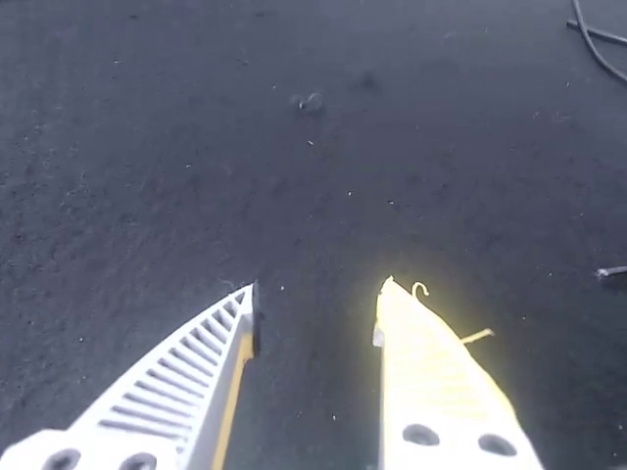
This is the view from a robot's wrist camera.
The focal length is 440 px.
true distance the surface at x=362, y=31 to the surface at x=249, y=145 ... 0.150 m.
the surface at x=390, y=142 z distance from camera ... 0.273 m.
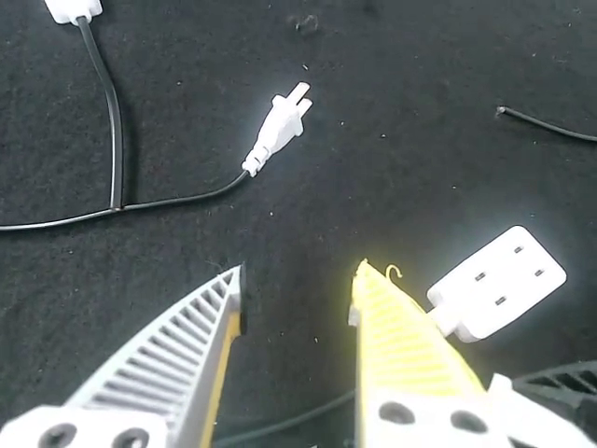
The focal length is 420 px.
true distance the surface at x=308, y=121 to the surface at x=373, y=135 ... 0.037 m.
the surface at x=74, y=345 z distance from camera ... 0.169 m.
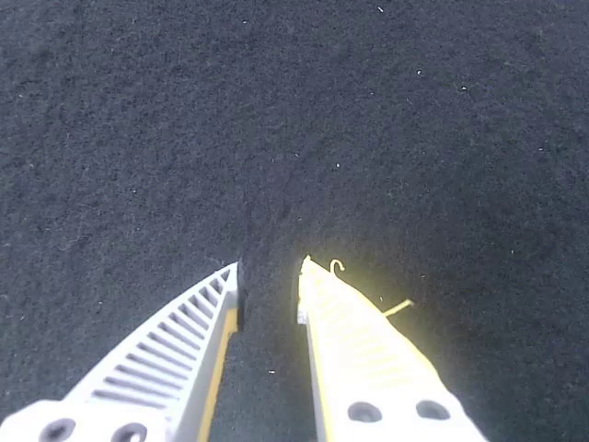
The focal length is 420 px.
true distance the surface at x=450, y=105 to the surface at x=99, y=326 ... 0.184 m.
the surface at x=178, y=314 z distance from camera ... 0.107 m.
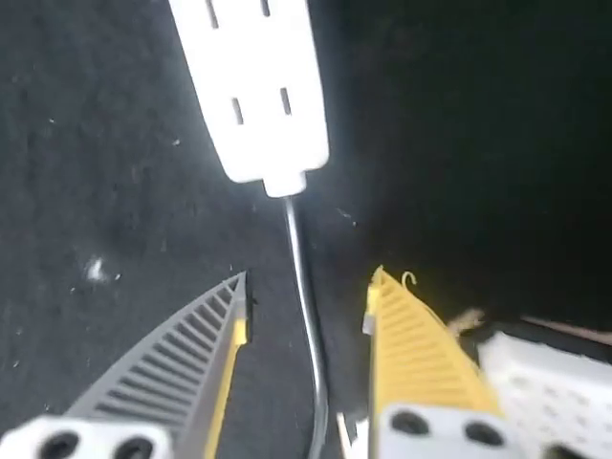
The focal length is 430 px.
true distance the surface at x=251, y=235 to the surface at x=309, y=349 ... 0.049 m.
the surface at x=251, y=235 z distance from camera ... 0.145 m.
